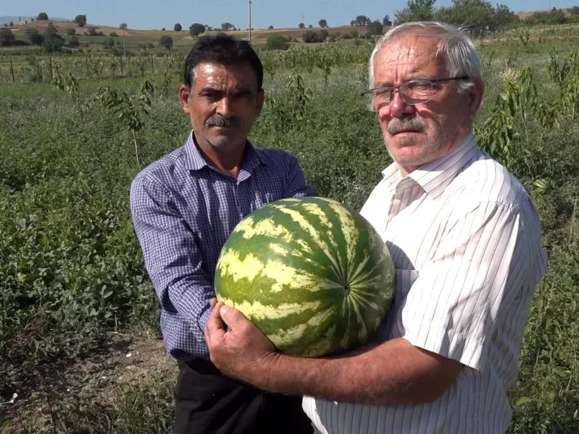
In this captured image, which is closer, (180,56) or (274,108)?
(274,108)

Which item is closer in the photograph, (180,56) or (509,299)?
(509,299)

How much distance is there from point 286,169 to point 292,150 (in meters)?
6.33

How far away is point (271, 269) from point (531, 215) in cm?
77

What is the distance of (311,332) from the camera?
4.99ft

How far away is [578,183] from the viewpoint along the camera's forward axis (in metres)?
8.26

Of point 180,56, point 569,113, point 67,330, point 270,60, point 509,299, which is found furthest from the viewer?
point 180,56

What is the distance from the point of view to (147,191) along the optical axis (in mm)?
2479

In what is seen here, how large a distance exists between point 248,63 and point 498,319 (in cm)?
172

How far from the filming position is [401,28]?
187 cm

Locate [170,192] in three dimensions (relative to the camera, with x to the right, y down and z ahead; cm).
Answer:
(-52, -11, 250)

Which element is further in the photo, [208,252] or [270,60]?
[270,60]

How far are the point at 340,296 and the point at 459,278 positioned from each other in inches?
12.7

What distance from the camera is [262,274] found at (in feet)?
5.15

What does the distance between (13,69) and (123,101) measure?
31.7 m

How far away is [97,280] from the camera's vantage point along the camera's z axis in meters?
5.29

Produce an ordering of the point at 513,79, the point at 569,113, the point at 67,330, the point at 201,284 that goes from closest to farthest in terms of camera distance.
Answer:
1. the point at 201,284
2. the point at 67,330
3. the point at 513,79
4. the point at 569,113

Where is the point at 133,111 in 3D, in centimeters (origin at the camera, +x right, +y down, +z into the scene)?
(-259, -176, 960)

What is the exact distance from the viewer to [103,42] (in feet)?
264

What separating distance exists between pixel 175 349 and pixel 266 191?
0.84 meters

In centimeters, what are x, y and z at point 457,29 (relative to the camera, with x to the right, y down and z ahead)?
(56, -62, 186)

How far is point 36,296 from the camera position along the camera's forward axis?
17.5 feet

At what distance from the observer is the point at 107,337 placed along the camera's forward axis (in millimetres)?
5003
